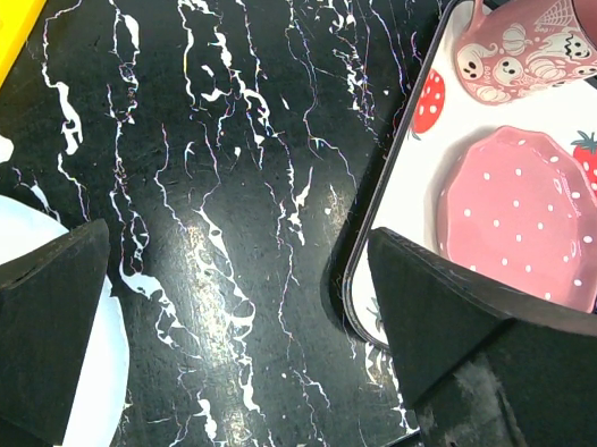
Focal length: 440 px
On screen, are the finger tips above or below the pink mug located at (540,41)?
Below.
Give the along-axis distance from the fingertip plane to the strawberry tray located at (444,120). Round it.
9 inches.
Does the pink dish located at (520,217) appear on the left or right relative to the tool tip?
Right.
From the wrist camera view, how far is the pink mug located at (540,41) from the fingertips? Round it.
13 inches.
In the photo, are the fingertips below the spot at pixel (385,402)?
No.
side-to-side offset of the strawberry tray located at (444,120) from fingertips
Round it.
Right: 7 inches.
